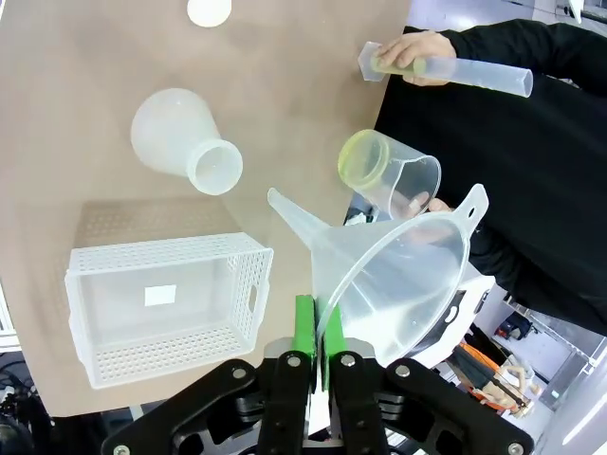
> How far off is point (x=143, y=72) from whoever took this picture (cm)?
34
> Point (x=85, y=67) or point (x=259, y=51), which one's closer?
point (x=85, y=67)
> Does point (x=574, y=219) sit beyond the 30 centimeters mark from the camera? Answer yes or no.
yes
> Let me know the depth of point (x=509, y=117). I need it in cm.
46
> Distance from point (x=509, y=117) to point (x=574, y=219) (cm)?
19
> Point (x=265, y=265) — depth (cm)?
50
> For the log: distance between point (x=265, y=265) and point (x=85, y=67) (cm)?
36
